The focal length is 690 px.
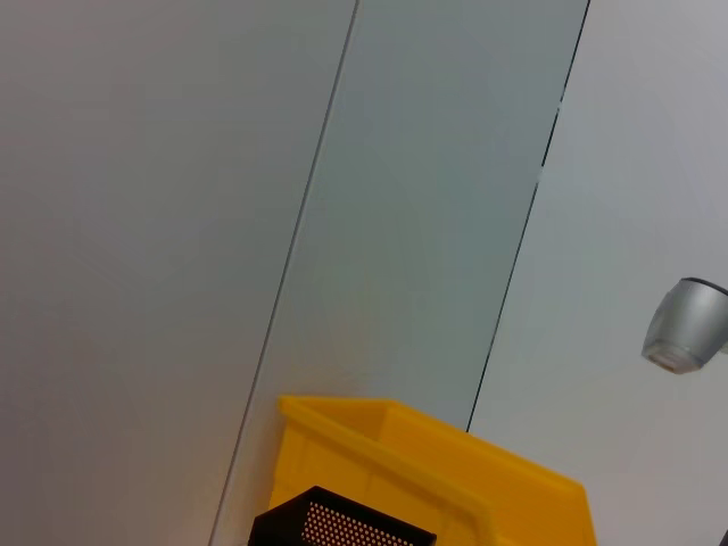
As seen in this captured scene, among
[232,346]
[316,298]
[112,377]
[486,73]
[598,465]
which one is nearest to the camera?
[112,377]

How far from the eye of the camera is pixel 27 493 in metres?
0.380

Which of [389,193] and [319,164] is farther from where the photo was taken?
[389,193]

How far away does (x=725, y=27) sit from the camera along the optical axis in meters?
0.744

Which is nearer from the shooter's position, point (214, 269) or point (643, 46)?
point (214, 269)

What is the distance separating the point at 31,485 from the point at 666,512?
2.074 feet

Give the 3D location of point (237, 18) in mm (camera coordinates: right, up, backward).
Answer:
(-70, 151, -409)

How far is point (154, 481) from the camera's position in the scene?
45.1 cm

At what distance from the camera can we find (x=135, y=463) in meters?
0.436

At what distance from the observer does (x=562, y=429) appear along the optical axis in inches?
31.52

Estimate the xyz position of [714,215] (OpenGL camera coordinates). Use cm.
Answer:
(37.7, 6.4, -73.6)

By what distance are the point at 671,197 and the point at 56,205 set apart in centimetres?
64.1

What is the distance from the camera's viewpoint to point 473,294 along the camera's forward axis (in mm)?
773

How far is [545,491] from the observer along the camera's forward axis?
517 mm

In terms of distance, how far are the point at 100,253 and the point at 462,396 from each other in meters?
0.539

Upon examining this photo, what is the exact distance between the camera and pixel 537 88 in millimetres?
767

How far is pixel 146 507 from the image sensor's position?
45.2cm

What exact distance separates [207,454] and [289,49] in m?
0.280

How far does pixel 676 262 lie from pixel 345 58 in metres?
0.458

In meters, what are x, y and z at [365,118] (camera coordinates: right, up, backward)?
(0.007, 0.121, -0.530)

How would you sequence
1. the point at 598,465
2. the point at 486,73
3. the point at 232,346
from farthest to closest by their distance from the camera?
the point at 598,465 → the point at 486,73 → the point at 232,346

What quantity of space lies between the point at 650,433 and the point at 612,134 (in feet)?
1.099

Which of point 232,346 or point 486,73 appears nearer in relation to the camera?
point 232,346
